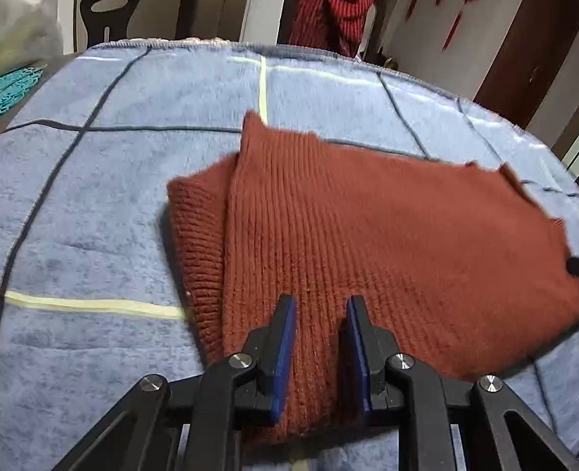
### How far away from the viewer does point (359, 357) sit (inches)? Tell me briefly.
Roughly 3 in.

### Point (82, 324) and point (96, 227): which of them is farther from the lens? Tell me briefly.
It's point (96, 227).

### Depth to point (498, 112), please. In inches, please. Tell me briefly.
81 in.

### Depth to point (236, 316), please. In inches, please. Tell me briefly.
Roughly 5 in from the viewpoint.

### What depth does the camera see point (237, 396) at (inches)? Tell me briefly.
3 in or so.

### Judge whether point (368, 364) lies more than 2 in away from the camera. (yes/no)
Yes

